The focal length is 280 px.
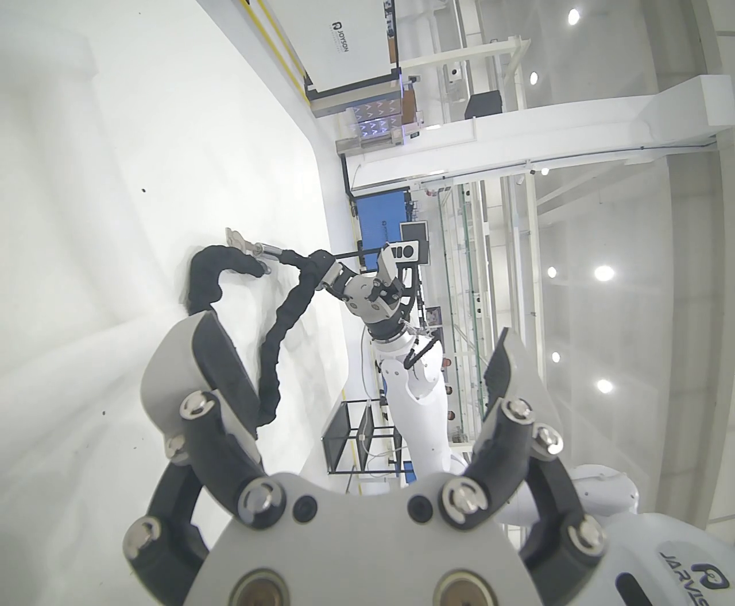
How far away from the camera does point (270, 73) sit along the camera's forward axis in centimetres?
215.6

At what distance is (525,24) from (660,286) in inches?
168.30

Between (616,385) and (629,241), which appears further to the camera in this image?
(616,385)

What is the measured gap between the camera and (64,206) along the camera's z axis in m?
0.127

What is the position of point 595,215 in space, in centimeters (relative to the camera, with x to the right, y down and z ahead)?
(338.6, -139.0, 375.4)

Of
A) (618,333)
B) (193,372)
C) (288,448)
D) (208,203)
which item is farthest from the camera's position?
(618,333)

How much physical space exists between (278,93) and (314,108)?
37.60 inches

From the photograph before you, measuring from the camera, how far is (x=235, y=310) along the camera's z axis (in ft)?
0.988

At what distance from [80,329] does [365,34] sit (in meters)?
3.186

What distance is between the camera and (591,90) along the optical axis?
3251mm

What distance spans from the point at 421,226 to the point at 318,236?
1946mm

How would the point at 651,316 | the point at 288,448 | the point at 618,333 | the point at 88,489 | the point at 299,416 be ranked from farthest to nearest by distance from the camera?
the point at 618,333 → the point at 651,316 → the point at 299,416 → the point at 288,448 → the point at 88,489

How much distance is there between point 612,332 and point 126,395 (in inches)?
206.67

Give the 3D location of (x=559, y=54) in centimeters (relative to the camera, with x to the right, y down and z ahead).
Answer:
(278.6, -360.4, 347.1)

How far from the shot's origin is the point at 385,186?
3.849m

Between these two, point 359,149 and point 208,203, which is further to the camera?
point 359,149

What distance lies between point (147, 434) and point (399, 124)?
408.7 cm

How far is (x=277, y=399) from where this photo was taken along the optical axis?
35.0 cm

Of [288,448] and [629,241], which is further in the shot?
[629,241]

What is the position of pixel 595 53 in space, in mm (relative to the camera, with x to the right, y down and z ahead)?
(3000, -3291, 3067)

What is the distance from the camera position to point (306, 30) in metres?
2.142

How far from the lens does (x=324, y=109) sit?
3126mm

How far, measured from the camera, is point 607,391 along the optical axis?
3.955 meters
